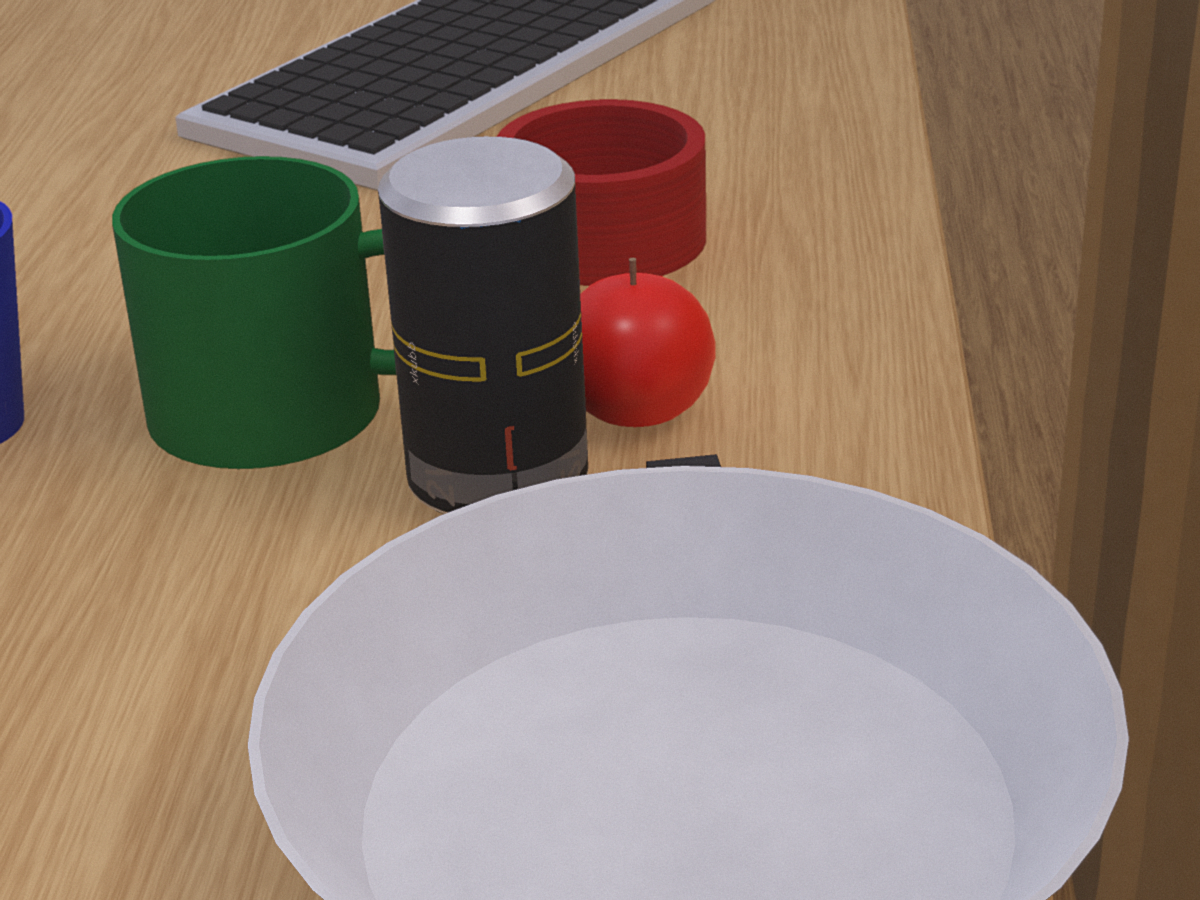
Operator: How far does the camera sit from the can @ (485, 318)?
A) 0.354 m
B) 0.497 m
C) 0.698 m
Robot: C
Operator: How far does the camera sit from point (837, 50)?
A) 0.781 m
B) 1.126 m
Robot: B
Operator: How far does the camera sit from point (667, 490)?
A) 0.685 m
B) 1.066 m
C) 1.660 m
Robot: A
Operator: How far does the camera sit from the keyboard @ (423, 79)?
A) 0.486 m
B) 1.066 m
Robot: B
